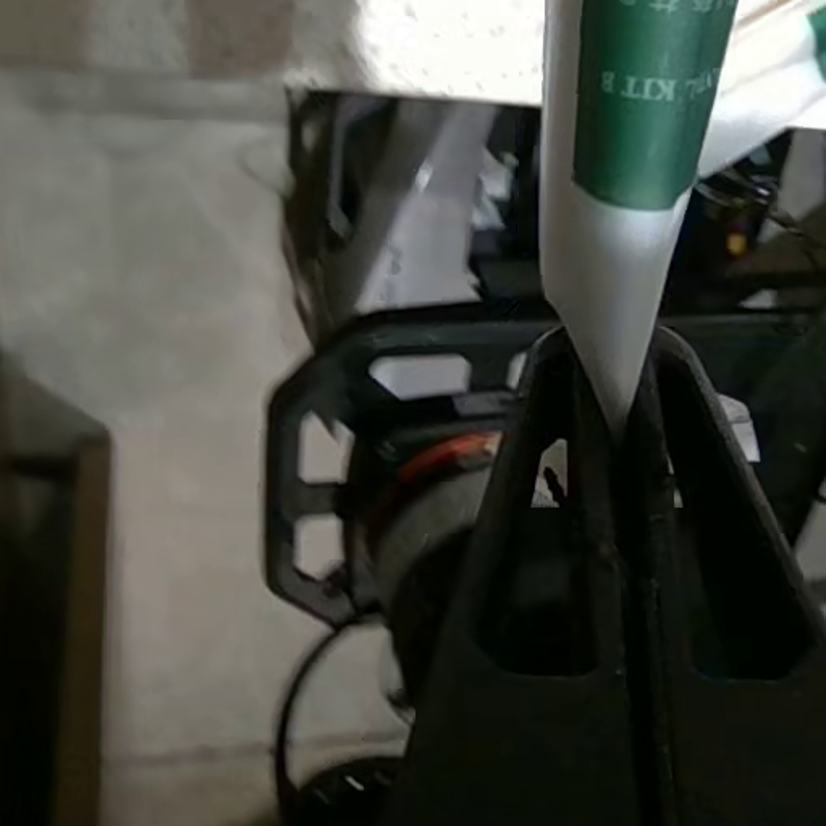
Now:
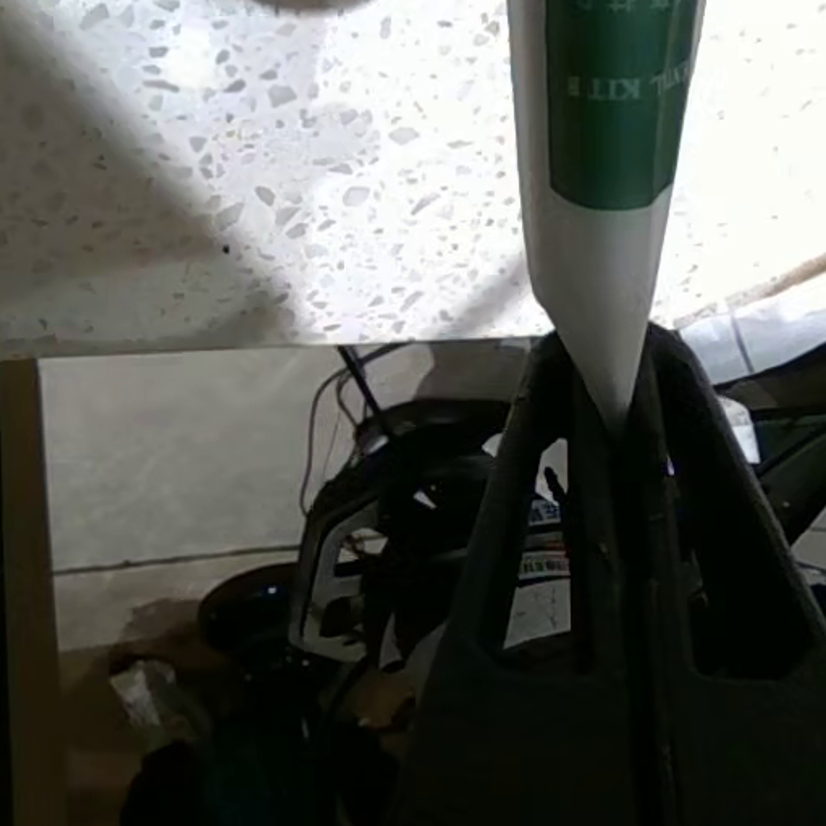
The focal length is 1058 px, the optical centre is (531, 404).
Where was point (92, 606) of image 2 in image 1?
[170, 802]
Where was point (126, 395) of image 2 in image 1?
[201, 557]
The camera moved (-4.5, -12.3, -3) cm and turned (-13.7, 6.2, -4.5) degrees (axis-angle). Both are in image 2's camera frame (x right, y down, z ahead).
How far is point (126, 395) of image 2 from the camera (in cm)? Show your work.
Same point in image 1: (201, 557)
Lens distortion: small
Corrected for the turn = (201, 557) rotated by (13.7, -6.2, 4.5) degrees = (70, 272)
Parallax in y = 272 − 395 = -123 px
Pixels from centre = 272 − 404 = -132 px
Depth = (focal length × move down − pixels from centre × move ahead) / parallax = (1058 × (-12.3) − (-132) × (-3)) / (-123) = (-13013.4 − 396) / (-123) = -13409.4 / (-123) = 109.0 cm
